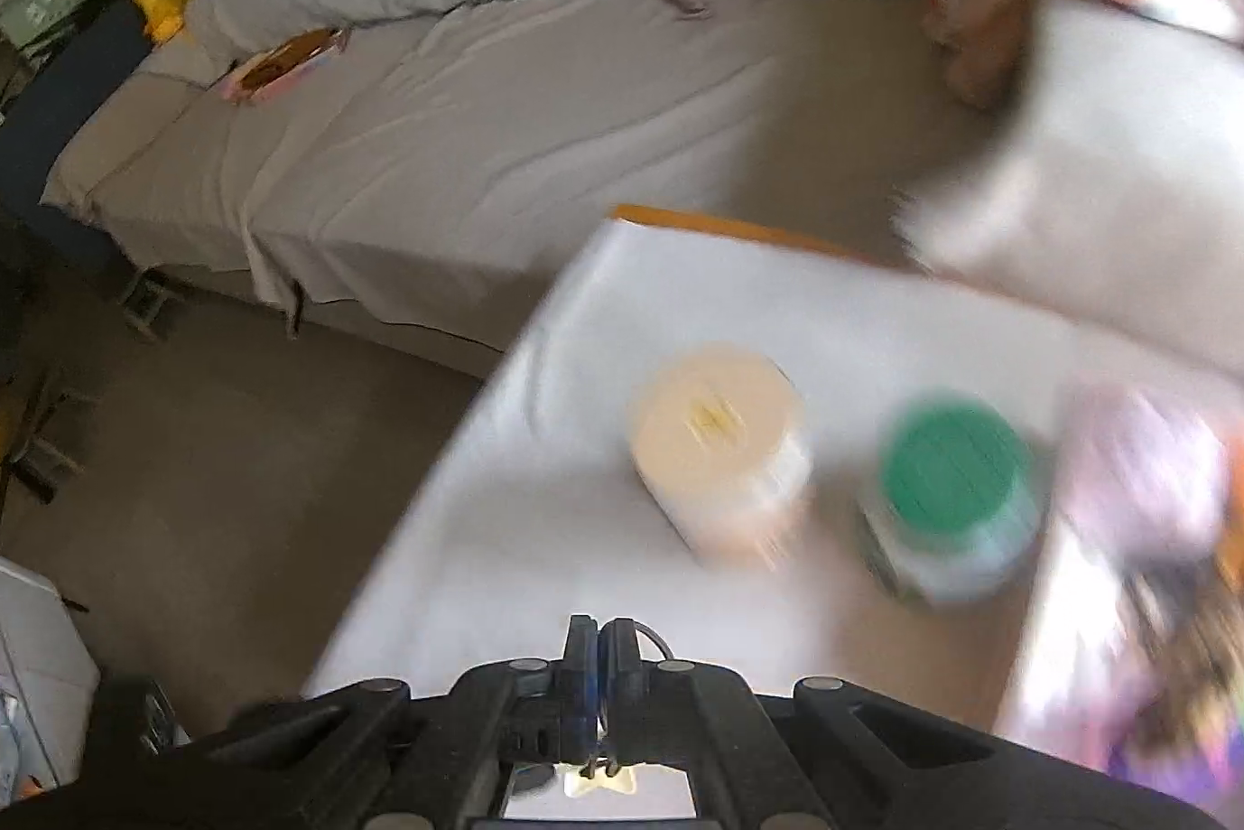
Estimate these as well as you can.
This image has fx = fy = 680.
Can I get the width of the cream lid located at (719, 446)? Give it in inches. 2.9 in
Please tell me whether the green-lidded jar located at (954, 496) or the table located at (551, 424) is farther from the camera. the table
